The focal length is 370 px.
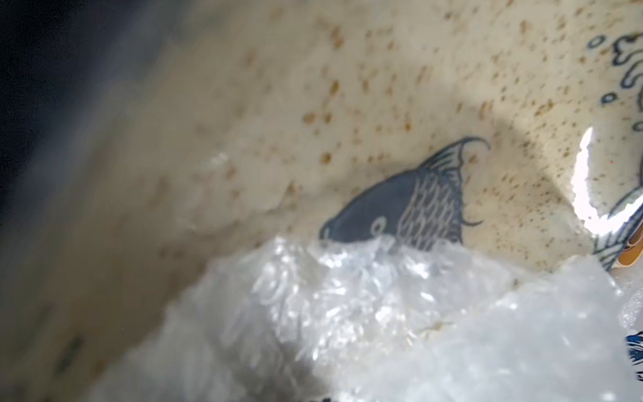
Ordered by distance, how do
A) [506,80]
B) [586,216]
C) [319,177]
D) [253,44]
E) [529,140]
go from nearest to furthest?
[253,44] → [319,177] → [506,80] → [529,140] → [586,216]

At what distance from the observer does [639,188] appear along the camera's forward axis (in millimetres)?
138

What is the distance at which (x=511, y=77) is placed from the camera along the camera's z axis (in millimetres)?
91

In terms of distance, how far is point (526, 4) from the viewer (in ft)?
0.262

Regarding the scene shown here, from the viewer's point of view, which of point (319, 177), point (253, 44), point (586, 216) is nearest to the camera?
point (253, 44)

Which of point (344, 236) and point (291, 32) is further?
point (344, 236)

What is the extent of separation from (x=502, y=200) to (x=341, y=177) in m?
0.070

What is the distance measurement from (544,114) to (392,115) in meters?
0.062

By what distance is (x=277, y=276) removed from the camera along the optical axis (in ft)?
0.250

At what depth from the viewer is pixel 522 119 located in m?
0.104

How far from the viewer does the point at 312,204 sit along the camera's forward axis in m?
0.074

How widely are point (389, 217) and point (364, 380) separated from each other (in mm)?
48

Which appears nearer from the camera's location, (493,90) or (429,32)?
(429,32)

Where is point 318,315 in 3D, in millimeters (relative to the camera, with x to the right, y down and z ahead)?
(-1, 25, 86)

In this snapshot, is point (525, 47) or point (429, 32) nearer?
point (429, 32)

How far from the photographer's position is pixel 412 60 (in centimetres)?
6.8

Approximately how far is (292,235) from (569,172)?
4.15 inches

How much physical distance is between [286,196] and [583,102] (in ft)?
0.313

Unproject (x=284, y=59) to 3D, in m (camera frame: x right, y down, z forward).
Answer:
(-0.005, -0.018, 0.052)

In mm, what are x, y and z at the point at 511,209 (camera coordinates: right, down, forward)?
(62, 3, 124)

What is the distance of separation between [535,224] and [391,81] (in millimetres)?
94

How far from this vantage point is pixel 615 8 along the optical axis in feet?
0.292

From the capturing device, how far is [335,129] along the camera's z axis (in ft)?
0.216
